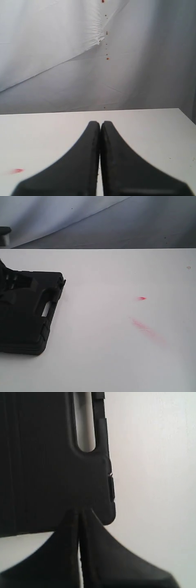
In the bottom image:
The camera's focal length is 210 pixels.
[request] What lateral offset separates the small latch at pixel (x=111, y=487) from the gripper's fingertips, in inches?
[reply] right: 1.4 inches
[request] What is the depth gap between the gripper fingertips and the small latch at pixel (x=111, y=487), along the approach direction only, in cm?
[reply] 11.4 centimetres
